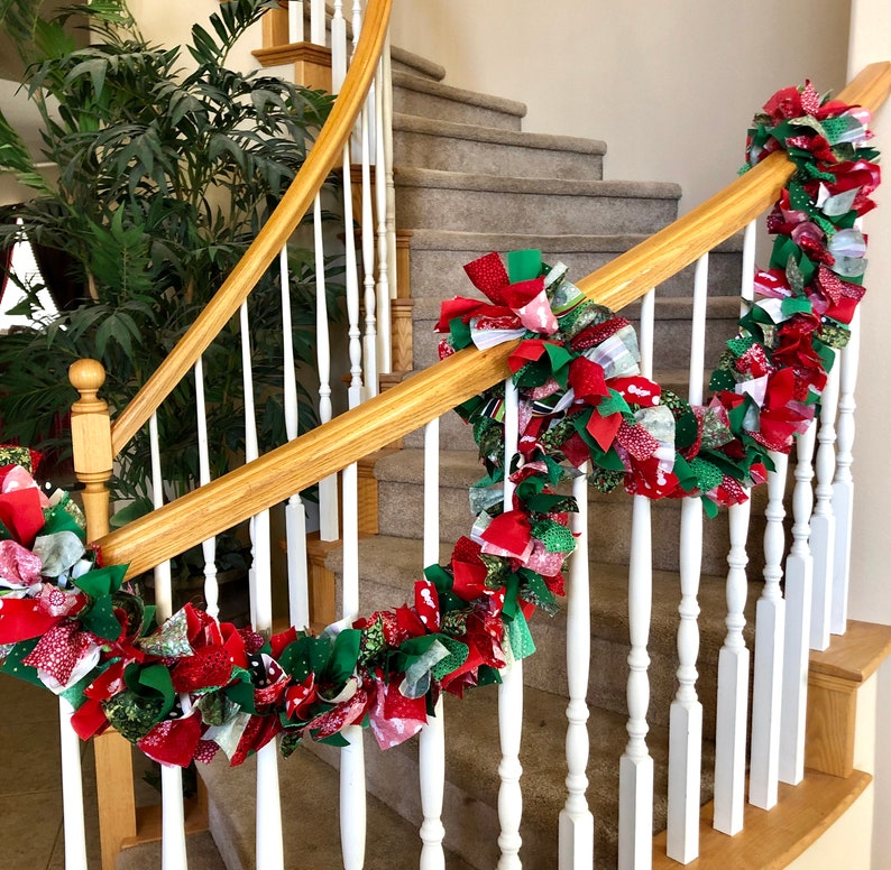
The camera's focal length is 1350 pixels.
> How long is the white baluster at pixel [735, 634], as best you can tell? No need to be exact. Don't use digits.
ninety-three centimetres
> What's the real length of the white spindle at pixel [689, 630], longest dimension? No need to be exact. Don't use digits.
ninety centimetres
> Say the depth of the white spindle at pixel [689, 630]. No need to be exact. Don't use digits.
one hundred ninety-seven centimetres
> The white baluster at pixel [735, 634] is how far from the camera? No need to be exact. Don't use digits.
two hundred six centimetres
